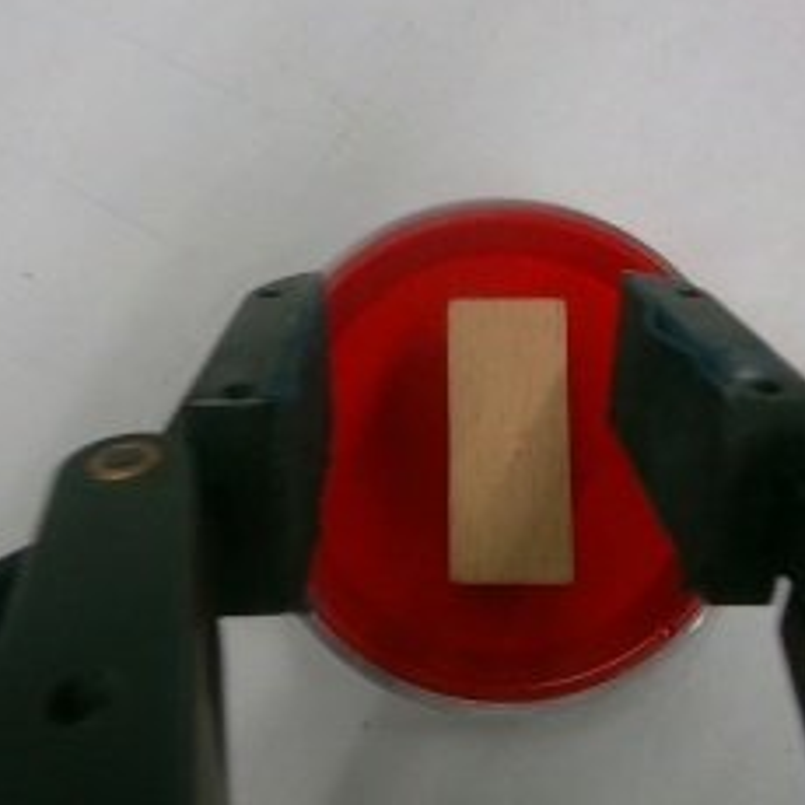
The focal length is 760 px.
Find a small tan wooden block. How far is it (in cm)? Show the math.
Location: (509, 334)
Edges: (504, 303), (512, 583)
Span in the image = √((512 - 504)² + (583 - 303)²) = 280 px
Physical span ≈ 3.2 cm
Distance = focal length · physical span / span in the image = 760 · 3.2 / 280 = 8.7 cm
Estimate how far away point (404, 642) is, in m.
0.112
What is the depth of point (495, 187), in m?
0.137
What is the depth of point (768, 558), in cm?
7.3
